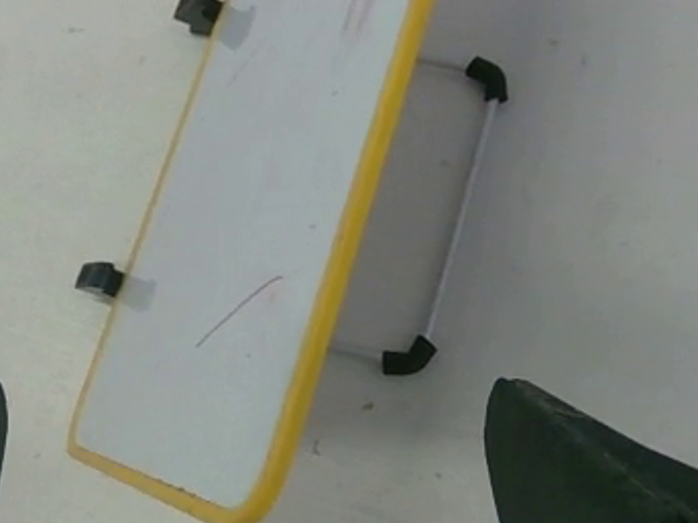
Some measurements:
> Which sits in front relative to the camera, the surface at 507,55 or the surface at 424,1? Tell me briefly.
The surface at 424,1 sits closer.
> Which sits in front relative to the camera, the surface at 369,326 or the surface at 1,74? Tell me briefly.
The surface at 369,326 sits closer.
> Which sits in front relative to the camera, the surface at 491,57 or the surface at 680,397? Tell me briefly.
The surface at 680,397 sits closer.
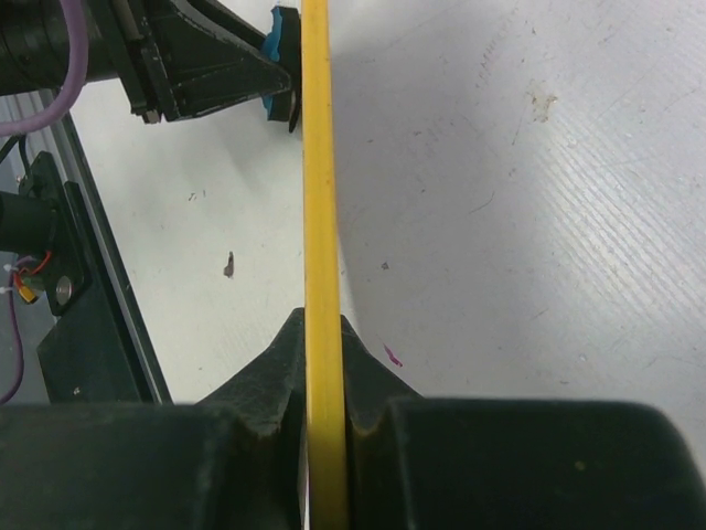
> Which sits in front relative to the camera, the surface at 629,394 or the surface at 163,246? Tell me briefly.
The surface at 629,394 sits closer.
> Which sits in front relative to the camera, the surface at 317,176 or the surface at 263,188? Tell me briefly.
The surface at 317,176 sits closer.
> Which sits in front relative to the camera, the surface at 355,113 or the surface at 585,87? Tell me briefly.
The surface at 585,87 sits closer.
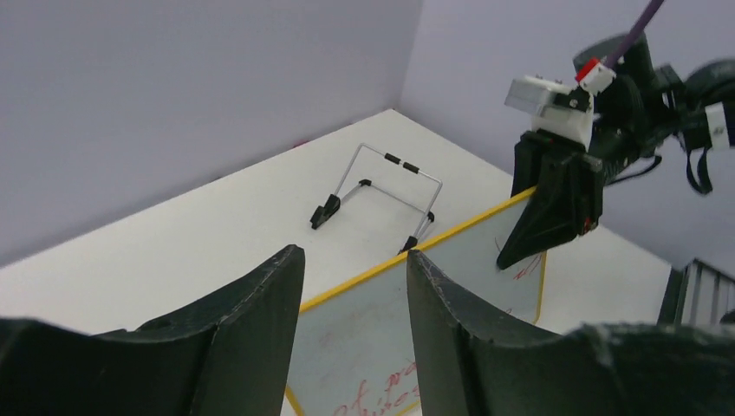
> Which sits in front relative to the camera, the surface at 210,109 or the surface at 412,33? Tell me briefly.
The surface at 210,109 sits closer.
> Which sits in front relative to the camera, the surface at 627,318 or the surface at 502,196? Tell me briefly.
The surface at 627,318 sits closer.
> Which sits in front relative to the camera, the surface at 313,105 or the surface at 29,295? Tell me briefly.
The surface at 29,295 sits closer.
